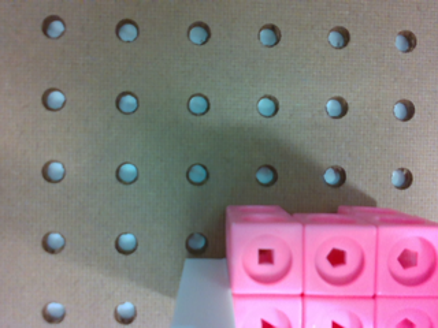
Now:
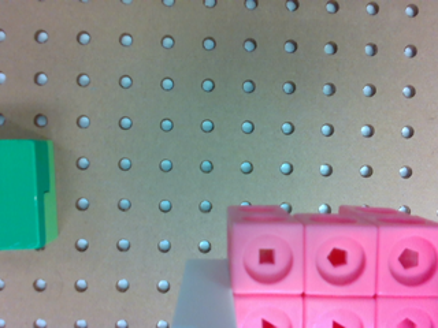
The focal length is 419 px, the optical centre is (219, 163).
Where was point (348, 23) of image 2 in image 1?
out of view
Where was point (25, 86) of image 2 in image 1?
out of view
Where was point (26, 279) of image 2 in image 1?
out of view
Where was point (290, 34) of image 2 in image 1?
out of view
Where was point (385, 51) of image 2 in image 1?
out of view
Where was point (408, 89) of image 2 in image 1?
out of view
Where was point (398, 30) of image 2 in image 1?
out of view
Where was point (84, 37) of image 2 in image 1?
out of view
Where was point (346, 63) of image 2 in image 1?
out of view
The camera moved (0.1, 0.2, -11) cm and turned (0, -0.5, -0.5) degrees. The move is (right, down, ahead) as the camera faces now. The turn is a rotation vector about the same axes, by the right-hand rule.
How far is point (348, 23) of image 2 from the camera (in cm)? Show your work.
Match in image 1: out of view, so can't triangulate
Depth ≈ 26.5 cm
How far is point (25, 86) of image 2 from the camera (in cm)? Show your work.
Match in image 1: out of view, so can't triangulate
Depth ≈ 25.6 cm
